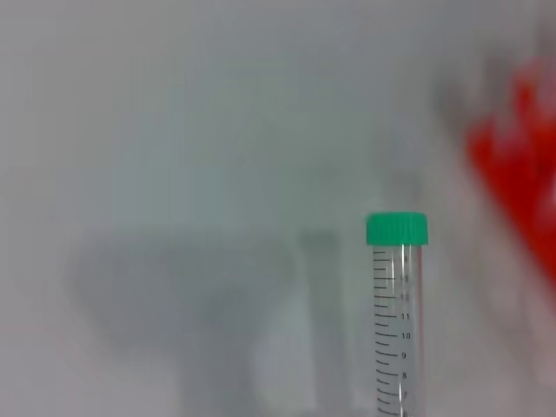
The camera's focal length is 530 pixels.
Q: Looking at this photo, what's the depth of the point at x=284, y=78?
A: About 0.272 metres from the camera.
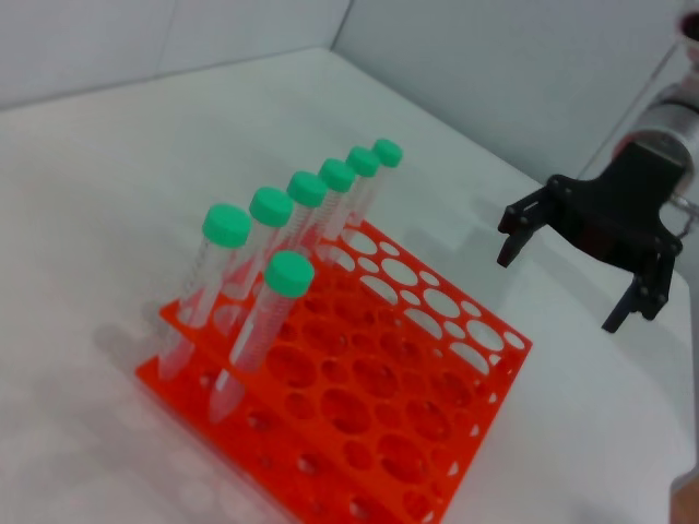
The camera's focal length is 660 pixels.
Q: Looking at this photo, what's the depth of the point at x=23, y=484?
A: About 0.292 metres from the camera.
